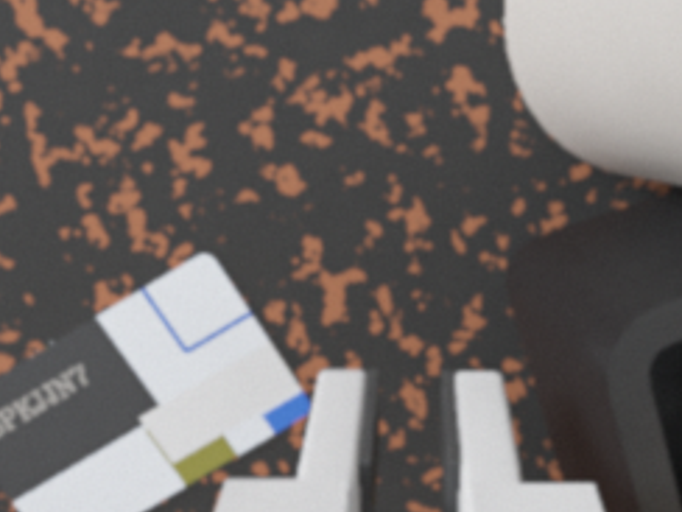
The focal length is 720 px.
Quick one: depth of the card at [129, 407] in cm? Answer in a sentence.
Along the camera's viewing axis, the card at [129, 407] is 20.6cm out.

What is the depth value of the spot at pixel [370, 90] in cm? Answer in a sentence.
Relative to the camera, the spot at pixel [370, 90] sits at a depth of 19.1cm.

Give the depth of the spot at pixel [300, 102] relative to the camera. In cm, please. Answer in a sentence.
The spot at pixel [300, 102] has a depth from the camera of 19.2cm.

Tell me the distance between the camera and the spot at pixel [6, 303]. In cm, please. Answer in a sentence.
The distance from the camera to the spot at pixel [6, 303] is 20.1cm.

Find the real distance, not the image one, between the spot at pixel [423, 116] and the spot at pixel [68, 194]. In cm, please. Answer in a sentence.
The segment joining the spot at pixel [423, 116] and the spot at pixel [68, 194] has a length of 9.6cm.

